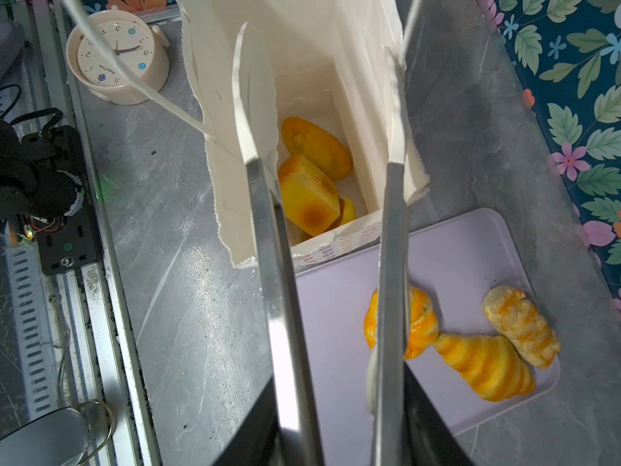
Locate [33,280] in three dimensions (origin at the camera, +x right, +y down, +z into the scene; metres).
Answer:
(-0.377, 0.061, 0.412)

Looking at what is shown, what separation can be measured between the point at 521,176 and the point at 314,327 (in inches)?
16.36

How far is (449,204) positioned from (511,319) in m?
0.178

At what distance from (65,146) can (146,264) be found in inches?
8.03

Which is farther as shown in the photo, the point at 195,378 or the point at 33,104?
the point at 33,104

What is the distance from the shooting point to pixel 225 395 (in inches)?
15.24

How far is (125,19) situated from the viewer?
431mm

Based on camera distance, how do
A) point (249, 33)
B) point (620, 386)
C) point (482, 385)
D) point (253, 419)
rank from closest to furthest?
point (253, 419) → point (249, 33) → point (482, 385) → point (620, 386)

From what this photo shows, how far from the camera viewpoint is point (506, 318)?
0.338m

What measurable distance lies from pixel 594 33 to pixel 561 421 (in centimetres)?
53.8

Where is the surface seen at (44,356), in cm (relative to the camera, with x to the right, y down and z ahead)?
(-34.9, 15.2, 39.9)

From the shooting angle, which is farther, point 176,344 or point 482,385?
point 176,344

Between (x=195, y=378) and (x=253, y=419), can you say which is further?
(x=195, y=378)

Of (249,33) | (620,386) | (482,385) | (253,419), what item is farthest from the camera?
(620,386)

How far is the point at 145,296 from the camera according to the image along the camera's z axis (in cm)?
41.0

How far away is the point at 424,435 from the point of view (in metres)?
0.060

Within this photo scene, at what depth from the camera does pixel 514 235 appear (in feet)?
1.296

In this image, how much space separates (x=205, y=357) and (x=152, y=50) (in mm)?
438

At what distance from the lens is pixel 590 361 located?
1.204 ft

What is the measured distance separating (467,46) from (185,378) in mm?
686

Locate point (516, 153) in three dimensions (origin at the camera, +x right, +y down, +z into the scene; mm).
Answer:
(356, -128, 411)

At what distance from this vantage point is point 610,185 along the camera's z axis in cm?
35.1

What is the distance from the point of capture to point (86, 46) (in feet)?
1.405
